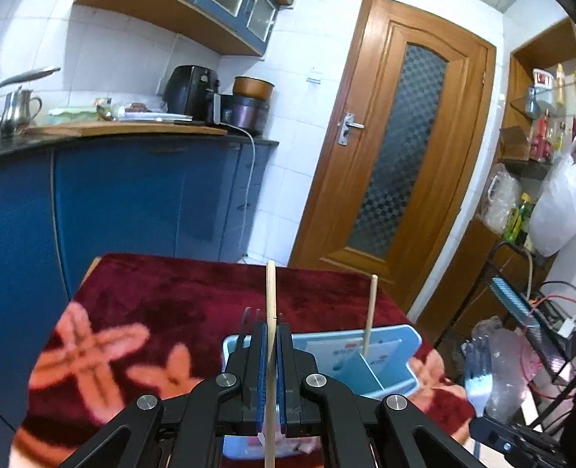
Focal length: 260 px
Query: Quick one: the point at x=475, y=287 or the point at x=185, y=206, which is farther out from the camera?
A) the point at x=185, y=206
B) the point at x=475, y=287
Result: A
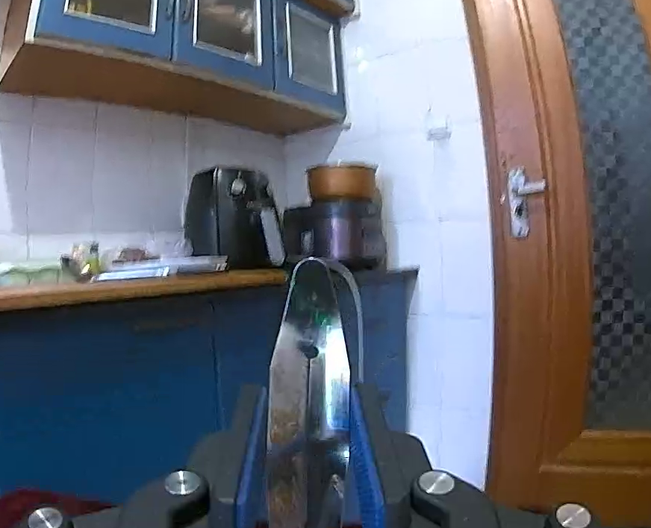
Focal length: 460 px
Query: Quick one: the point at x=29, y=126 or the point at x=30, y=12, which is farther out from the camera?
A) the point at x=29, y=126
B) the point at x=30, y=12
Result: A
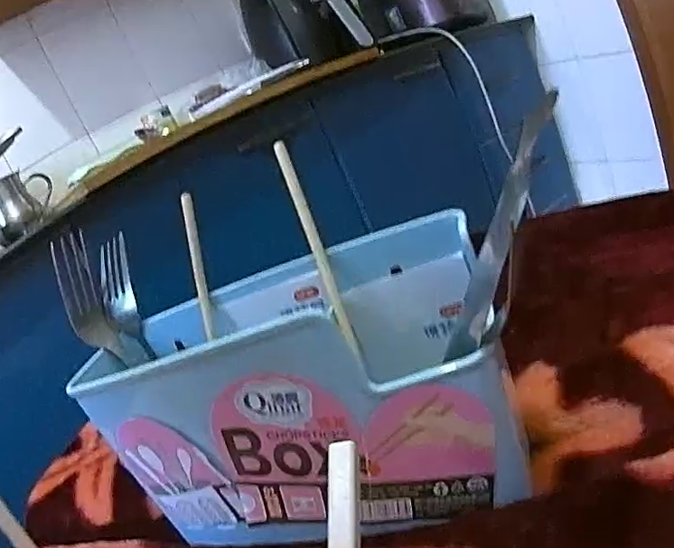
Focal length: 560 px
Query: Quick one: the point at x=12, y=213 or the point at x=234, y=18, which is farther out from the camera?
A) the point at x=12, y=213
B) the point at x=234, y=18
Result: B
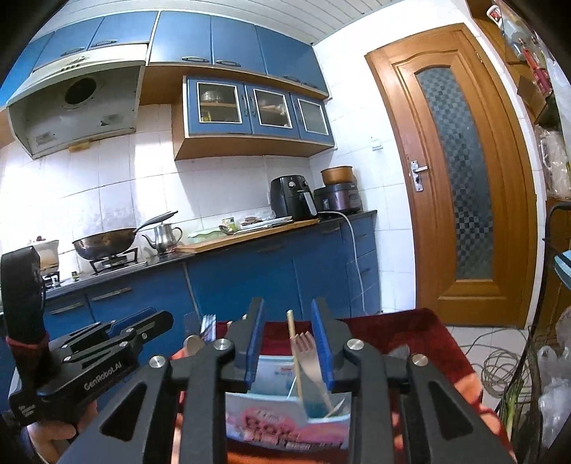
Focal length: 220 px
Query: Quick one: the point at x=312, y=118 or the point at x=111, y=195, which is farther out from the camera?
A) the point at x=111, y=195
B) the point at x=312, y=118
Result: B
